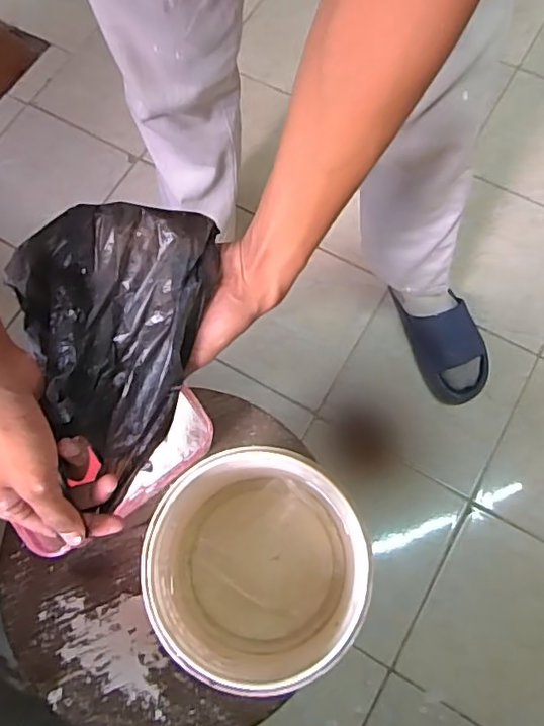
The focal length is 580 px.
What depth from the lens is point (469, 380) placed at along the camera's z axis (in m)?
1.036

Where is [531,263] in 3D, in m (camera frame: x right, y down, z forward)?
(0.500, -0.192, 1.121)

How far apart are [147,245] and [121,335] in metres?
0.067

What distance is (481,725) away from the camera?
90.3 centimetres

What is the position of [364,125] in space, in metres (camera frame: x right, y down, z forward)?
(0.052, -0.132, 0.324)

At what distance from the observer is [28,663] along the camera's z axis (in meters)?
0.527

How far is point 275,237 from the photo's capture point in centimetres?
40.7

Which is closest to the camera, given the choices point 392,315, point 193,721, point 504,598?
point 193,721

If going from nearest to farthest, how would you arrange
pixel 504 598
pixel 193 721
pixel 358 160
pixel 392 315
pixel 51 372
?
pixel 358 160 < pixel 51 372 < pixel 193 721 < pixel 504 598 < pixel 392 315

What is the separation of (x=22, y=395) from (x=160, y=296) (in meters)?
0.114

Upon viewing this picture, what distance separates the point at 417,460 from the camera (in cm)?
103.6

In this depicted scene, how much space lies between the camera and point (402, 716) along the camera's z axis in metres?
0.914

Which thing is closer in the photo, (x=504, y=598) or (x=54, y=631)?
(x=54, y=631)

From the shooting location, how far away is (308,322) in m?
1.109

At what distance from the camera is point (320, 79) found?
32.6 centimetres

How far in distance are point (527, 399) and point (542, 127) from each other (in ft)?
1.912

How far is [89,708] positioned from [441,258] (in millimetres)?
750

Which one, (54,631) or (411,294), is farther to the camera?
(411,294)

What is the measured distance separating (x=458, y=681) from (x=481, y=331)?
1.955 feet

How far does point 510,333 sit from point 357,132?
0.856 m

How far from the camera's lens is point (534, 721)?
35.60 inches

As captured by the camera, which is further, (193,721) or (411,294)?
(411,294)

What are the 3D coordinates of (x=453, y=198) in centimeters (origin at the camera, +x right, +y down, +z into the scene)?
(23.8, -21.5, 76.3)
